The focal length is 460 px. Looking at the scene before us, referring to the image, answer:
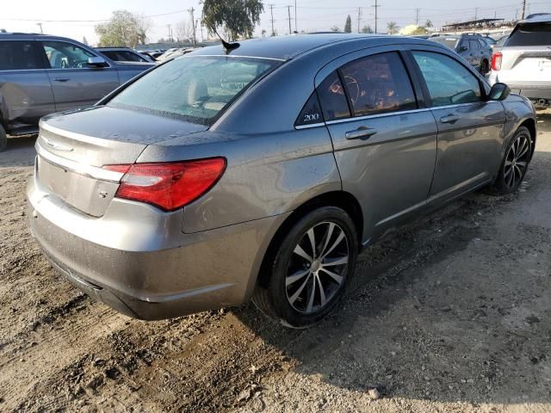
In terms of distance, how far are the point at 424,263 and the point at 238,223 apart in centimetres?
195

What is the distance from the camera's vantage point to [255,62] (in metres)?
2.85

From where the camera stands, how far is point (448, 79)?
380cm

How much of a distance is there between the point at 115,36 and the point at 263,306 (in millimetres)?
84296

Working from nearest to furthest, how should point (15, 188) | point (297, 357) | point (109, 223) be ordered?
point (109, 223) < point (297, 357) < point (15, 188)

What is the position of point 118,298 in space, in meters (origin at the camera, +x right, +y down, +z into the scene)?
(-0.75, 0.44, 2.20)

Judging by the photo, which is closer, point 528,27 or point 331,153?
point 331,153

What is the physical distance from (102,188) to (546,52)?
7.77 metres

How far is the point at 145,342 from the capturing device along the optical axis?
2.71 meters

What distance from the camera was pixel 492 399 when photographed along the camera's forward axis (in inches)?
90.0

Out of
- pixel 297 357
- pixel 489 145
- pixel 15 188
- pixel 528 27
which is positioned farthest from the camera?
pixel 528 27

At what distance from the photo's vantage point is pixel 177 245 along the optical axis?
2080mm

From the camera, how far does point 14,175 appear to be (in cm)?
600

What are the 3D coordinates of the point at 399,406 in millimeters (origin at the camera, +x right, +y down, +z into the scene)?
(610, 981, 2254)

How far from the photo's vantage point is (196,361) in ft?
8.41

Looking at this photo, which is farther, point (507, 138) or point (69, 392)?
point (507, 138)

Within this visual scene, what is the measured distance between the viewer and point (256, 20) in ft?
231

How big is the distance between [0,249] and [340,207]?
2.85 m

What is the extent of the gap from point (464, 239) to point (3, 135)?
7194mm

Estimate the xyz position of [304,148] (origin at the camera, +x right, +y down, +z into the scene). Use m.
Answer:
(0.16, -0.32, 2.50)

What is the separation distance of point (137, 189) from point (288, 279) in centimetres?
102

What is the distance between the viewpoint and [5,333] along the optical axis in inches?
109

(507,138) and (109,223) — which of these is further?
(507,138)
